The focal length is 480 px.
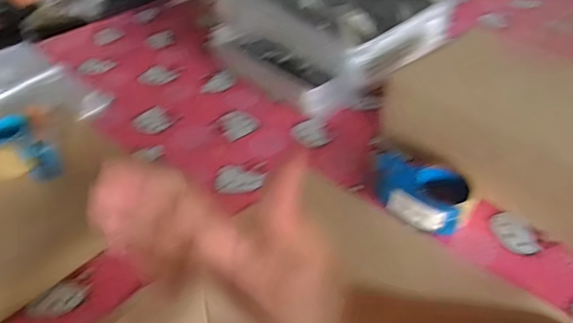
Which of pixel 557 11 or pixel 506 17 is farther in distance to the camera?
pixel 506 17

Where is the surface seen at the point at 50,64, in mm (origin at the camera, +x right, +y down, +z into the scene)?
(-534, -220, 1092)

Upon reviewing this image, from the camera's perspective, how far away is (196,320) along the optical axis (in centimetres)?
23.7

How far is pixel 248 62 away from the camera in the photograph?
988mm

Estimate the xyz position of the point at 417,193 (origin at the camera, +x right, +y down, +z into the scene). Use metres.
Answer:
(0.189, 0.046, 0.702)

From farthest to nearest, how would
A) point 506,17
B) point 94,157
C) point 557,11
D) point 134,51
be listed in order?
point 506,17 → point 557,11 → point 134,51 → point 94,157

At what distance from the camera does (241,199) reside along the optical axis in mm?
781

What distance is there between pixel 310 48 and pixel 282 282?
713 mm

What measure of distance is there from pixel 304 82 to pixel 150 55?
40.4cm

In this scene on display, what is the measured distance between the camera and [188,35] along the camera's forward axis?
1193 millimetres

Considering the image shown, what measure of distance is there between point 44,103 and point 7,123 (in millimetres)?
190

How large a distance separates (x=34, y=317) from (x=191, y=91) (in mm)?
551

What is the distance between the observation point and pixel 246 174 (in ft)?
2.68

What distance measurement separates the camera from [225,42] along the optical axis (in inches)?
39.81

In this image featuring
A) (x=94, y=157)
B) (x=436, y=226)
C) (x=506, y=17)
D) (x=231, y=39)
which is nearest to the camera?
(x=436, y=226)

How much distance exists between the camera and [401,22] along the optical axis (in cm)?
95.5

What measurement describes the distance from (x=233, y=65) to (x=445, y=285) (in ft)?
2.00

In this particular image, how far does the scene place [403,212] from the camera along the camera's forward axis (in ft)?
2.41

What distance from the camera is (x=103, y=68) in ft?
3.46

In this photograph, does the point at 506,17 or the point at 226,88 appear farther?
the point at 506,17

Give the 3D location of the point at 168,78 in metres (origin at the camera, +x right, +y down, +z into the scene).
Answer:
(-0.256, -0.179, 1.050)

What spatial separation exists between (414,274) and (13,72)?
3.110 feet

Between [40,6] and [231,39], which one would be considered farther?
[40,6]
